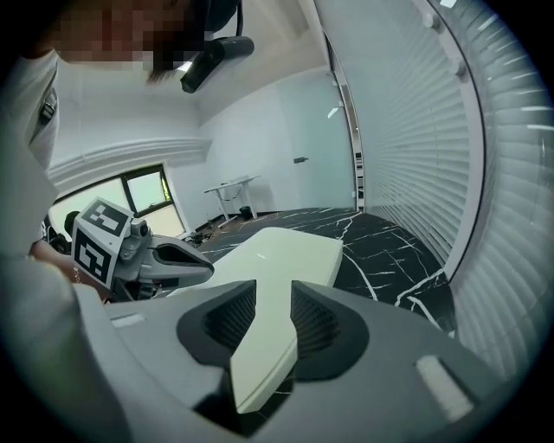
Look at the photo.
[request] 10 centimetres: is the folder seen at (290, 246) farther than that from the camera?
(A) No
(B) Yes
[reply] B
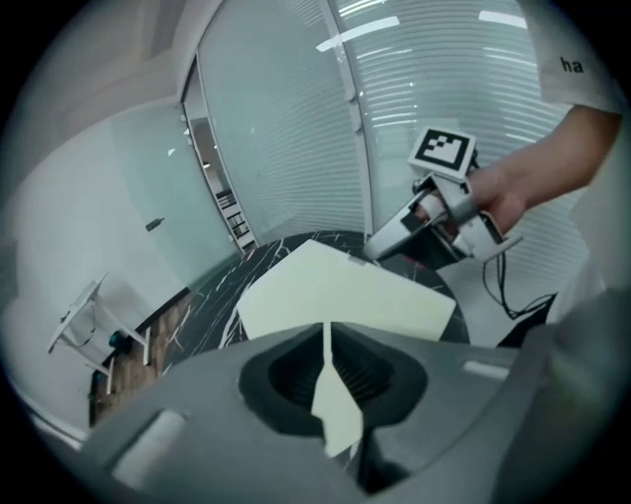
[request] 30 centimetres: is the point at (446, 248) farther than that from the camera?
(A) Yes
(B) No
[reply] B
